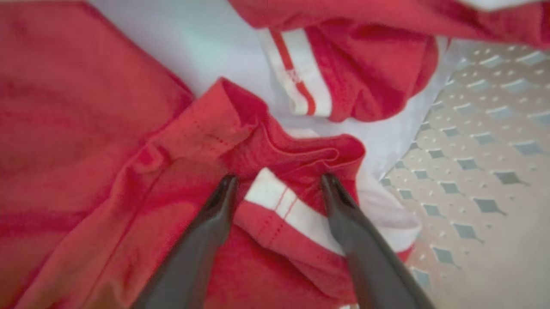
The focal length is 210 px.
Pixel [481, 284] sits 7 cm from the camera.
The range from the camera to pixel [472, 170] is 8 cm.
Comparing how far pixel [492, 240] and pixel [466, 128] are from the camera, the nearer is pixel [492, 240].
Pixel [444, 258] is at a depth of 8 cm.
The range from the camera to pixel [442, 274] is 8 cm.
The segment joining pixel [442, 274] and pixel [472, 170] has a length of 4 cm.
